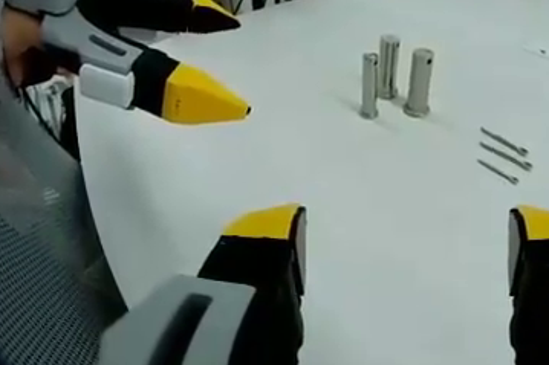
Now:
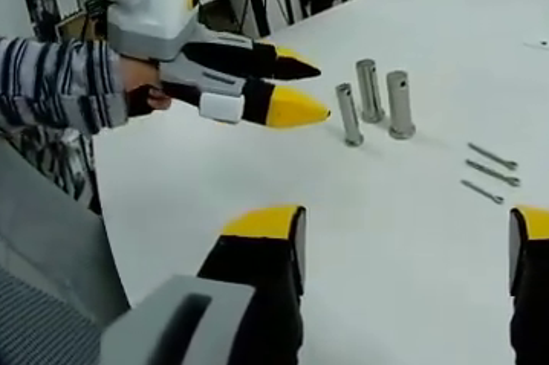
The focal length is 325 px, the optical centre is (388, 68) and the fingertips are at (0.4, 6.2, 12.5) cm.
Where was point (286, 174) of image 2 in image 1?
[295, 144]
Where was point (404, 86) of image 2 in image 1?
[429, 64]
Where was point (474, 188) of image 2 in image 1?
[489, 167]
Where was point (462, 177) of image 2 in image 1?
[477, 157]
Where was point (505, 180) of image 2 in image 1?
[517, 164]
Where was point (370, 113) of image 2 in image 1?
[385, 90]
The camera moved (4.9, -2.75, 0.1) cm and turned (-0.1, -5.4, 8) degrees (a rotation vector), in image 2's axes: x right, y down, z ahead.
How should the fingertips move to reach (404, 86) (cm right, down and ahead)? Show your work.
Same point in image 1: (429, 64)
Lens distortion: small
Corrected for the turn = (429, 64) rotated by (0.1, 5.4, -8) degrees = (459, 55)
Parallax in x = 459 - 404 = 55 px
Pixels from centre = 459 - 388 = 71 px
Depth = (focal length * move right - pixels from centre * move ahead) / parallax = (325 * 4.9 - 71 * 0.1) / 55 = (1592.5 - 7.1) / 55 = 1585.4 / 55 = 28.8 cm
Right of the camera = (x - centre x) * depth / focal length = (404 - 388) * 28.8 / 325 = 1.4 cm
Down from the camera = (y - centre y) * depth / focal length = (86 - 68) * 28.8 / 325 = 1.6 cm
From the fingertips = (right, down, depth) - fingertips = (1.4, 1.6, 28.8) - (0.4, 6.2, 12.5) = (1.0, -4.6, 16.3) cm
Between the fingers? no
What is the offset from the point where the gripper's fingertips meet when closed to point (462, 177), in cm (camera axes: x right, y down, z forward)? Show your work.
Same point in image 1: (477, 157)
Lens distortion: small
Corrected for the turn = (477, 157) rotated by (0.1, 5.4, -8) degrees = (523, 143)
Parallax in x = 523 - 462 = 61 px
Pixels from centre = 523 - 388 = 135 px
Depth = (focal length * move right - pixels from centre * move ahead) / parallax = (325 * 4.9 - 135 * 0.1) / 61 = (1592.5 - 13.5) / 61 = 1579 / 61 = 25.9 cm
Right of the camera: about 6.2 cm
Down from the camera: about 9.2 cm
From the fingertips = (right, down, depth) - fingertips = (6.2, 9.2, 25.9) - (0.4, 6.2, 12.5) = (5.8, 3.0, 13.4) cm
Between the fingers? no
